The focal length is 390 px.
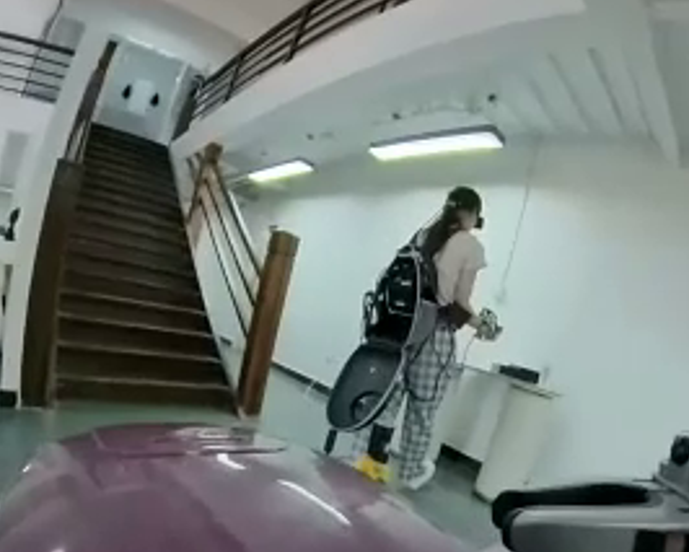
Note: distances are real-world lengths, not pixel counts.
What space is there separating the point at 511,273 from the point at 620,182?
3.258 feet

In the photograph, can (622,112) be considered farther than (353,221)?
No

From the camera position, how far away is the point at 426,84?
285.0 centimetres

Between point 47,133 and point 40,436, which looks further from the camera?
point 47,133

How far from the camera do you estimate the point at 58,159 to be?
6.093 ft

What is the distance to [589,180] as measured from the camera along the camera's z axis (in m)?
2.60

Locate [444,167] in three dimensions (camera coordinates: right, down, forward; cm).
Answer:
(86.1, -99.0, 357.1)

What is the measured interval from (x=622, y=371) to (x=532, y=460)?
81.3 centimetres

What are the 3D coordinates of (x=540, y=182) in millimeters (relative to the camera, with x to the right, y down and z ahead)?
(1429, -765, 2873)

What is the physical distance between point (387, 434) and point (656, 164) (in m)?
2.83

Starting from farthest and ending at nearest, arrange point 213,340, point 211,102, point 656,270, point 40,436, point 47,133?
point 211,102
point 213,340
point 656,270
point 47,133
point 40,436

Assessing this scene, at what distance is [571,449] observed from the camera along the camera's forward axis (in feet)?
6.97

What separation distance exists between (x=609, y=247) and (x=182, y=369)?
3.06 m

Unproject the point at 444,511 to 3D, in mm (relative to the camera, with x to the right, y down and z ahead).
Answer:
(541, 1236, 1782)

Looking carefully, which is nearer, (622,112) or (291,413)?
(622,112)

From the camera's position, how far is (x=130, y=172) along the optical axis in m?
4.57

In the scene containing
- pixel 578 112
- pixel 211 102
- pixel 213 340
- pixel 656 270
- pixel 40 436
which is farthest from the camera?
pixel 211 102

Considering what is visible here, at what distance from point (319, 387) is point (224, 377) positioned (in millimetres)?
1384

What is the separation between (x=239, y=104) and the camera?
4066 mm

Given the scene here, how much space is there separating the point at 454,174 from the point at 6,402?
3.58 metres

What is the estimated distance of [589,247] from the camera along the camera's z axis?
2.48 metres

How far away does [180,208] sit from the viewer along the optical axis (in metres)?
4.55

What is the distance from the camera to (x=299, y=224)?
4943 mm
